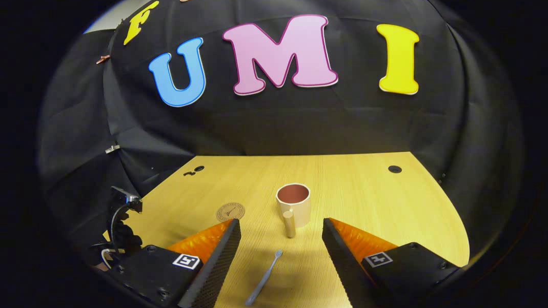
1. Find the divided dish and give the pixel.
The camera can't see the divided dish from here.
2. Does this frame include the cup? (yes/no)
yes
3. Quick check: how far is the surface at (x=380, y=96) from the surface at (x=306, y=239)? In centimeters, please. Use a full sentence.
As the crow flies, the surface at (x=380, y=96) to the surface at (x=306, y=239) is 54.2cm.
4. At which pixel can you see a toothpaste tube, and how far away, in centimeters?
There isn't a toothpaste tube in this view.
